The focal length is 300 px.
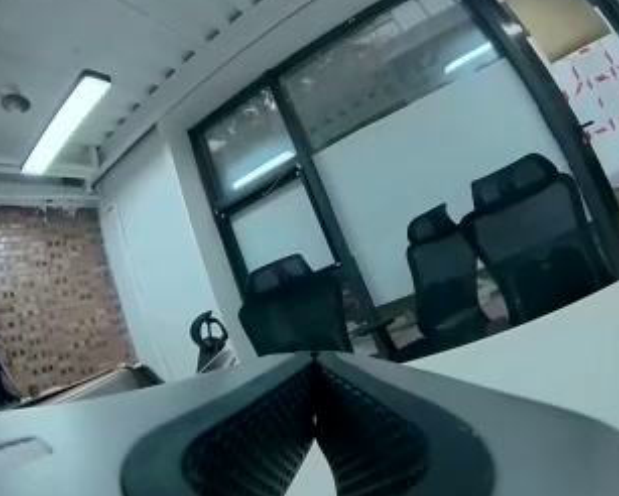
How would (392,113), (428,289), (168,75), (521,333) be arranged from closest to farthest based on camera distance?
(521,333) → (428,289) → (392,113) → (168,75)

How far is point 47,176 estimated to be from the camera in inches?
89.59

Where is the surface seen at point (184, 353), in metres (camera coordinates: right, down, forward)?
(-1.000, 0.871, 2.341)

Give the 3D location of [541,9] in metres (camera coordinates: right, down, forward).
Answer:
(1.505, -1.474, 1.287)

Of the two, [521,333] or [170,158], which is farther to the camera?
[170,158]

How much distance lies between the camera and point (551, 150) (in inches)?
56.83

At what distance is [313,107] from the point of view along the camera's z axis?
6.675 feet

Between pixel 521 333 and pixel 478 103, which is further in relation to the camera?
pixel 478 103

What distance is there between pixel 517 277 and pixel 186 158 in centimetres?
241.3

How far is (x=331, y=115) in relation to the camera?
6.509ft

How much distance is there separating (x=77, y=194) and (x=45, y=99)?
41.48 inches

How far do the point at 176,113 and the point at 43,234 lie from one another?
162.5 centimetres

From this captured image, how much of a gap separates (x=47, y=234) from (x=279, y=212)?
6.966 ft

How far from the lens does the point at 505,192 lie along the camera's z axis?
1009 millimetres

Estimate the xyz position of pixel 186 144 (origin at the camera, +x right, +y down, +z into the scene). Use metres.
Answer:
(-1.073, -0.879, 2.418)

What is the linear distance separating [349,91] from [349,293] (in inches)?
54.43

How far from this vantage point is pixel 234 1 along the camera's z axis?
1590mm

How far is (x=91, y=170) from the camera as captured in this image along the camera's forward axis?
7.924 ft

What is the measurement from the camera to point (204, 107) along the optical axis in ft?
7.494

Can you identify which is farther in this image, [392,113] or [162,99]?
[162,99]

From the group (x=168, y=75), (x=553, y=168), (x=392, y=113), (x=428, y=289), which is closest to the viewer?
(x=553, y=168)

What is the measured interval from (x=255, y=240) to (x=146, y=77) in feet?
5.078

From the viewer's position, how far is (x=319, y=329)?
4.262ft
